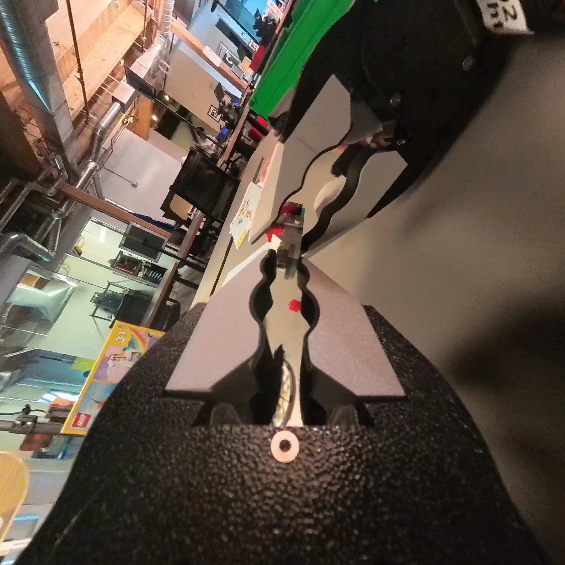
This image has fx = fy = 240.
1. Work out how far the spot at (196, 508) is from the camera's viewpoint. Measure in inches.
1.6 in
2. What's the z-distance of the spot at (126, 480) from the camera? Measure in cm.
4.5 cm
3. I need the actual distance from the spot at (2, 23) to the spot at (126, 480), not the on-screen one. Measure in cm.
389.4 cm
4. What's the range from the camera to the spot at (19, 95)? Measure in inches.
121.2 in
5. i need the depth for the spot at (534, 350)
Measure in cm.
9.3 cm
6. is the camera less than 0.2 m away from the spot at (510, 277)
yes
